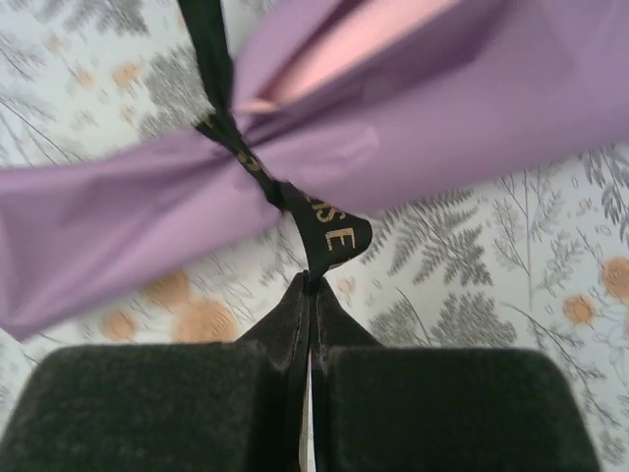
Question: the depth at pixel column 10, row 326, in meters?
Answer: roughly 0.198 meters

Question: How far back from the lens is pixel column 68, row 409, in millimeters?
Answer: roughly 31 millimeters

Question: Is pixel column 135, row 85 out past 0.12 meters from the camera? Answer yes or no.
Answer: yes

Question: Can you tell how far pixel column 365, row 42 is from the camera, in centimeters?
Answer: roughly 21.3 centimeters

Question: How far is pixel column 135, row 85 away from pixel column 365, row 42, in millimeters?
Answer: roughly 155 millimeters

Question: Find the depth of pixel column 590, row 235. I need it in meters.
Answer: roughly 0.269 meters

